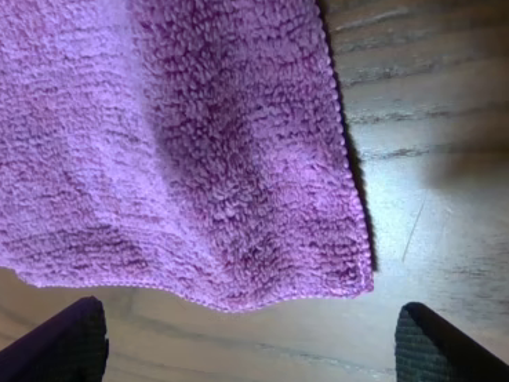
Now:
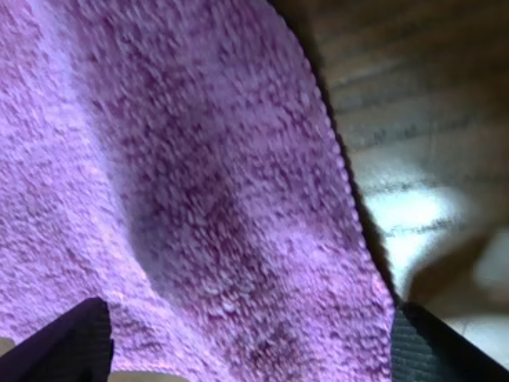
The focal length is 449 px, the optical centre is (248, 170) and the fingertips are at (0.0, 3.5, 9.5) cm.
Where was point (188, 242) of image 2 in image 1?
[206, 151]
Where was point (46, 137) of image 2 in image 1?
[54, 63]
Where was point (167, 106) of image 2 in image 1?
[204, 33]
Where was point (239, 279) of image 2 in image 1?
[240, 189]
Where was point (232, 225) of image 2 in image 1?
[240, 143]
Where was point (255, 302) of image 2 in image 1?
[251, 211]
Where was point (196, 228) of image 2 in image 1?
[213, 140]
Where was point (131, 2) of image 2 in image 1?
out of view
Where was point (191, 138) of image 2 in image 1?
[218, 63]
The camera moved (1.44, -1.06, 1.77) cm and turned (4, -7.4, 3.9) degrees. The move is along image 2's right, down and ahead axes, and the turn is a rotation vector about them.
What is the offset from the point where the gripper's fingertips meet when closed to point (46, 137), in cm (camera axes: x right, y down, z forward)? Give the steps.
Same point in image 1: (54, 63)
Lens distortion: small
Without the rotation = (54, 63) rotated by (-4, 7.4, -3.9) degrees = (116, 110)
Parallax in x = 116 - 46 = 70 px
Pixels from centre = 116 - 248 = -132 px
Depth = (focal length * move right - pixels from centre * move ahead) / parallax = (449 * 1.44 - (-132) * 1.77) / 70 = (646.56 - (-233.64)) / 70 = 880.2 / 70 = 12.6 cm
Right of the camera = (x - centre x) * depth / focal length = (46 - 248) * 12.6 / 449 = -5.7 cm
Down from the camera = (y - centre y) * depth / focal length = (137 - 170) * 12.6 / 449 = -0.9 cm
From the fingertips = (right, down, depth) - fingertips = (-5.7, -0.9, 12.6) - (0.0, 3.5, 9.5) = (-5.7, -4.4, 3.1) cm
Between the fingers? no
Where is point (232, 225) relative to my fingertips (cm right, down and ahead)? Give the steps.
Same point in image 1: (240, 143)
Lens distortion: small
Without the rotation = (240, 143) rotated by (-4, 7.4, -3.9) degrees = (297, 173)
Parallax in x = 297 - 232 = 65 px
Pixels from centre = 297 - 248 = 49 px
Depth = (focal length * move right - pixels from centre * move ahead) / parallax = (449 * 1.44 - 49 * 1.77) / 65 = (646.56 - 86.73) / 65 = 559.83 / 65 = 8.6 cm
Right of the camera = (x - centre x) * depth / focal length = (232 - 248) * 8.6 / 449 = -0.3 cm
Down from the camera = (y - centre y) * depth / focal length = (225 - 170) * 8.6 / 449 = 1.1 cm
From the fingertips = (right, down, depth) - fingertips = (-0.3, 1.1, 8.6) - (0.0, 3.5, 9.5) = (-0.3, -2.4, -0.9) cm
Between the fingers? no
